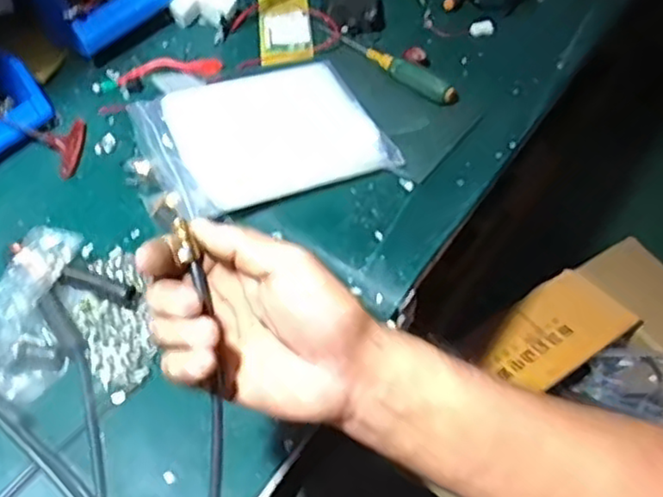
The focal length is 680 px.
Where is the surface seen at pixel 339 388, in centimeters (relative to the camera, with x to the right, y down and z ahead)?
(0.3, 7.6, 37.0)

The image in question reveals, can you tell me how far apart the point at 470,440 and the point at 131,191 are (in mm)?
496

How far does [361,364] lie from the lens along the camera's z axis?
1.212 ft

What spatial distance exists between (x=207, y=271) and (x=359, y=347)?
98mm

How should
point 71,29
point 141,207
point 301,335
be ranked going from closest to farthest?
point 301,335 → point 141,207 → point 71,29

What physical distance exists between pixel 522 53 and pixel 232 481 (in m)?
0.71

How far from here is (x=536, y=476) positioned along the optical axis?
38.6 cm

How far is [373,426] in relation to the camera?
1.250 feet

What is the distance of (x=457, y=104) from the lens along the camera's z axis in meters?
0.89

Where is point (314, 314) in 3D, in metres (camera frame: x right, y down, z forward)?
(-0.010, 0.036, 0.363)

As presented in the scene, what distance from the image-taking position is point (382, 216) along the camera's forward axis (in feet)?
2.48

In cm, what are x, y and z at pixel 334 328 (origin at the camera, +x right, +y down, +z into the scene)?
(0.0, 4.3, 36.3)

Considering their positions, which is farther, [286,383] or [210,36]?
[210,36]

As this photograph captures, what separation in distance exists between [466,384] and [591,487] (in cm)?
8.5

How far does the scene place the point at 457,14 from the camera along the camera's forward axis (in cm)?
100.3

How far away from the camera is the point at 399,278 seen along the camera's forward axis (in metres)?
0.71

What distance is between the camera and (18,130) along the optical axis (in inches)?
28.61

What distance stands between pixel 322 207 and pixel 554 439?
42.0 cm

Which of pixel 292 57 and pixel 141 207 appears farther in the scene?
pixel 292 57

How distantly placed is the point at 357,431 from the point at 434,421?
4.2 cm

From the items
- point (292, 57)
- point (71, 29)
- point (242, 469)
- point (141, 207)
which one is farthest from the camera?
point (292, 57)

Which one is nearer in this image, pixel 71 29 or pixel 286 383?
pixel 286 383

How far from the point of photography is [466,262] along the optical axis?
1467 millimetres
